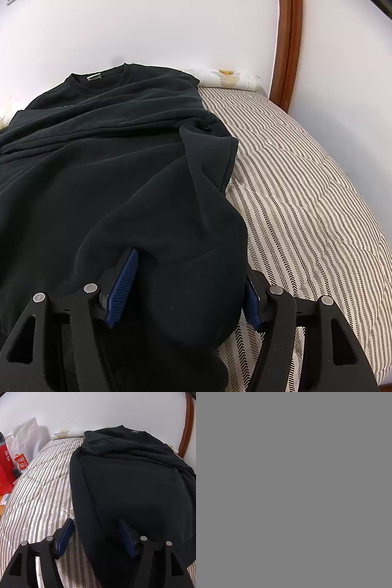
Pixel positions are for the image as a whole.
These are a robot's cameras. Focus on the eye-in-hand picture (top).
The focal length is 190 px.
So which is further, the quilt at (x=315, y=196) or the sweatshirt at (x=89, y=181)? quilt
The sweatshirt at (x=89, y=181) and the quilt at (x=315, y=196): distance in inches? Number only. 9.5
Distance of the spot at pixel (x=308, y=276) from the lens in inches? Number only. 4.7
